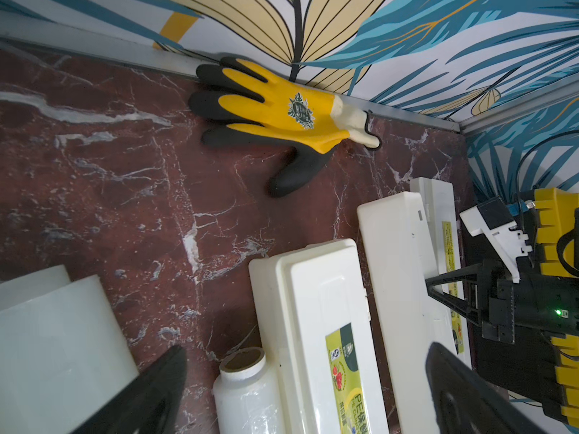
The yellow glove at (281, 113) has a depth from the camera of 28 cm.
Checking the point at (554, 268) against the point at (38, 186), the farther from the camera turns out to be the point at (554, 268).
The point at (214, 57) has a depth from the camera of 28 cm.
